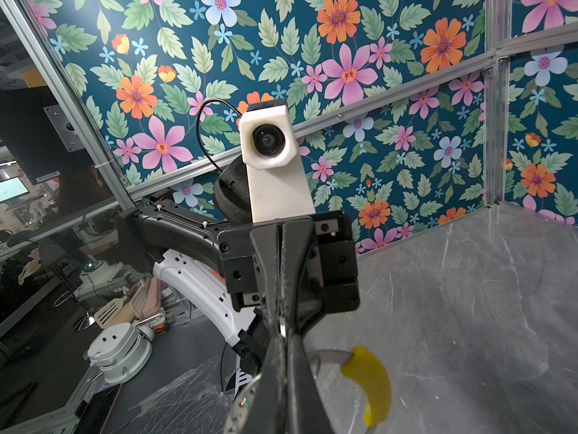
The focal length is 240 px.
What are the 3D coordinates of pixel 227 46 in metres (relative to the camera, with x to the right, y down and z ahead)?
(-0.144, -0.376, 0.559)

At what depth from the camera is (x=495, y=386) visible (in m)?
0.387

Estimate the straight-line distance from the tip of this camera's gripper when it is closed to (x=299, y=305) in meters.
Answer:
0.060

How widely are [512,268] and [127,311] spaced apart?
3.467ft

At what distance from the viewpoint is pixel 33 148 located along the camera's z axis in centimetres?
60.1

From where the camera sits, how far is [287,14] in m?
0.555

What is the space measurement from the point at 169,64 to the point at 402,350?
759mm

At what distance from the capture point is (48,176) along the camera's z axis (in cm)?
62.8

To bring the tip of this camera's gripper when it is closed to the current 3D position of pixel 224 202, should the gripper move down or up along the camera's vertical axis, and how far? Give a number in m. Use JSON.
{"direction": "up", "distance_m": 0.063}

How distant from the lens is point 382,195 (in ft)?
2.498

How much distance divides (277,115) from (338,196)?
1.993 ft

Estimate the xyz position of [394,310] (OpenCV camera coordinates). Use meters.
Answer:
(0.234, 0.194, 0.552)

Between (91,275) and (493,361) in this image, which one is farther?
(91,275)

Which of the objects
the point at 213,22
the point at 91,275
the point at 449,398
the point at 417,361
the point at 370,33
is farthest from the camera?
the point at 91,275

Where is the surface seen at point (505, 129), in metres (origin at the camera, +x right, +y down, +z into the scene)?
(0.613, -0.234, 0.693)

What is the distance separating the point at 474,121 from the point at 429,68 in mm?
214

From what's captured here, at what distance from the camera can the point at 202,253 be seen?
1.106 feet

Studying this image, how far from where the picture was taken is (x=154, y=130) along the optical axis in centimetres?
59.8

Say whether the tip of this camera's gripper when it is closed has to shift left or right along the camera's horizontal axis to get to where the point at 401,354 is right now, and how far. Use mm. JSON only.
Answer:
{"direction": "right", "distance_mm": 214}

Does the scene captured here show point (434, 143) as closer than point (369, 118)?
No

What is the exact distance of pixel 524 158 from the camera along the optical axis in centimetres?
67.2

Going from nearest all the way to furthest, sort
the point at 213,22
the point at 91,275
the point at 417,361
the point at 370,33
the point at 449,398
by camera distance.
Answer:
the point at 449,398 → the point at 417,361 → the point at 213,22 → the point at 370,33 → the point at 91,275

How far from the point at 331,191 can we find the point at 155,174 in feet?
1.623

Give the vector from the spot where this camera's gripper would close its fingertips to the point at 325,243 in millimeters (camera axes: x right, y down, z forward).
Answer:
(31, -28, 96)

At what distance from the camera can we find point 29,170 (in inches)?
23.59

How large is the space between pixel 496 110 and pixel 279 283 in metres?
0.864

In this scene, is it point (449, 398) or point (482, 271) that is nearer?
point (449, 398)
